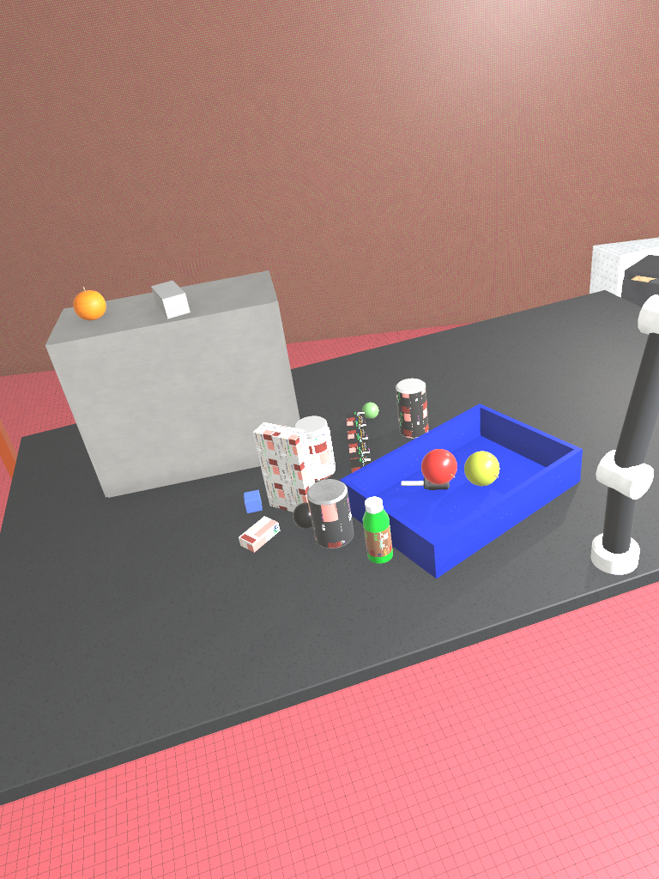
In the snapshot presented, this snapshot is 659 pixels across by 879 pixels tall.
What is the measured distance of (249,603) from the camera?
1.134 metres

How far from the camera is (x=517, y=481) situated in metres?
1.311

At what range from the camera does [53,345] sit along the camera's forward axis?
1.269 metres

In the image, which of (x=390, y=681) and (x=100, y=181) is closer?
(x=390, y=681)

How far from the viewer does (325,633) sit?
1.056m

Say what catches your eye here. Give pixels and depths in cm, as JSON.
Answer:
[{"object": "ball", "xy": [302, 516], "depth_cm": 125.0}, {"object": "can", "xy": [412, 408], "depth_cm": 144.8}]

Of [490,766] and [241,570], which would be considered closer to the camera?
[241,570]

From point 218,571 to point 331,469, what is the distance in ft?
1.090

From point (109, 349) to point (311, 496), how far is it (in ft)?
1.620

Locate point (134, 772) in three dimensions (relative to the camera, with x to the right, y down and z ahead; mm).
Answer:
(-530, 903, 1806)

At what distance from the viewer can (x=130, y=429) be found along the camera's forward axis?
138.7 centimetres

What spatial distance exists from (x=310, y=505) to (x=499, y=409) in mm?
593

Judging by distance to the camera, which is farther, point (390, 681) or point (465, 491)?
point (390, 681)

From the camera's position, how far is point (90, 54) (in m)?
3.280

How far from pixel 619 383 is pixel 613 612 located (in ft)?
2.717

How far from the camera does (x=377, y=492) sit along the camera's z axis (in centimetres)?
133.3

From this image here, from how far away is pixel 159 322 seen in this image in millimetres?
1291

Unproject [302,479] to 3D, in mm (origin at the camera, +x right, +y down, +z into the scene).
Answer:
(-51, 76, 1262)
